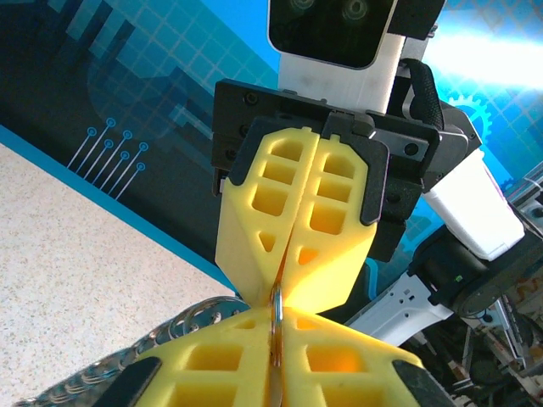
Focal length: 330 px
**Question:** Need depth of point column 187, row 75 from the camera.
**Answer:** 60.4 centimetres, roughly.

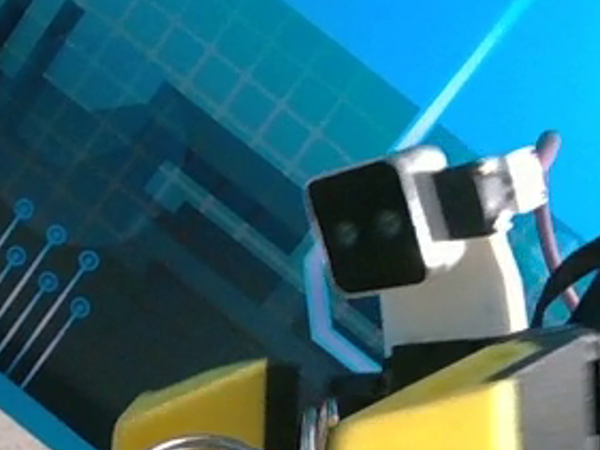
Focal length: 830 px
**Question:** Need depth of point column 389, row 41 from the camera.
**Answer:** 67.4 centimetres, roughly.

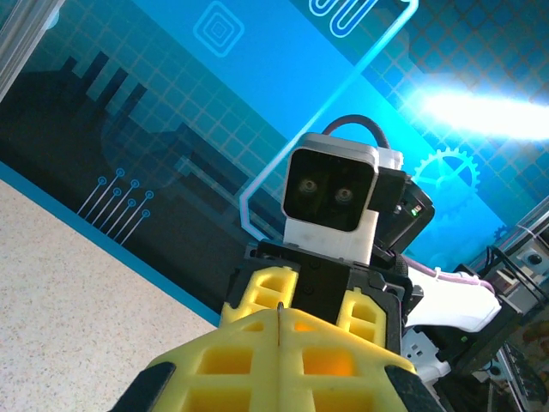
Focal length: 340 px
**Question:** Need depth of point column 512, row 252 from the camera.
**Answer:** 74.5 centimetres, roughly.

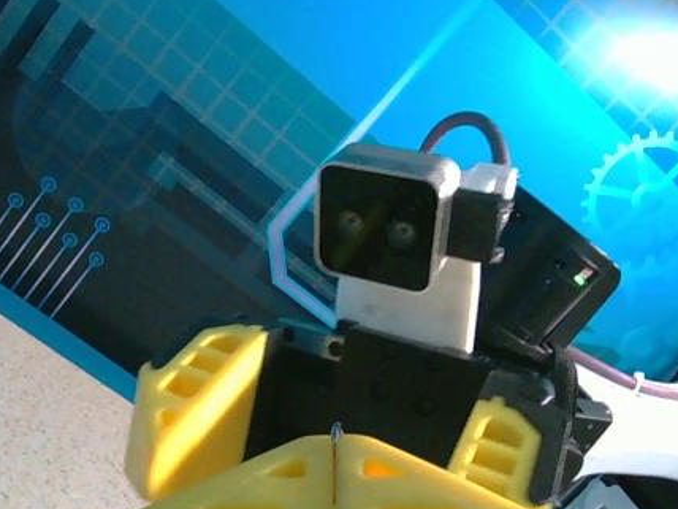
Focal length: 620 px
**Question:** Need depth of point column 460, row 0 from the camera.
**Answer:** 64.2 centimetres, roughly.

